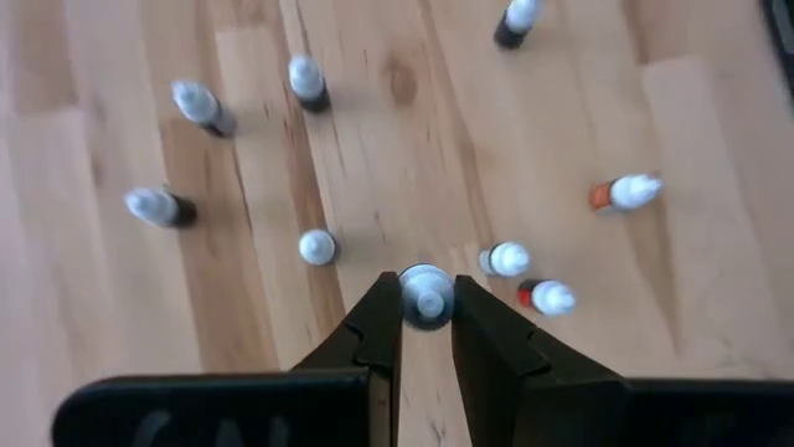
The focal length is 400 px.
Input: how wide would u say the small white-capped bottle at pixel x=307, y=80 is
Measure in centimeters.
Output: 1.8cm
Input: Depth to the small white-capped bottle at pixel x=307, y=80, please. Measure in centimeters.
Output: 21.5cm
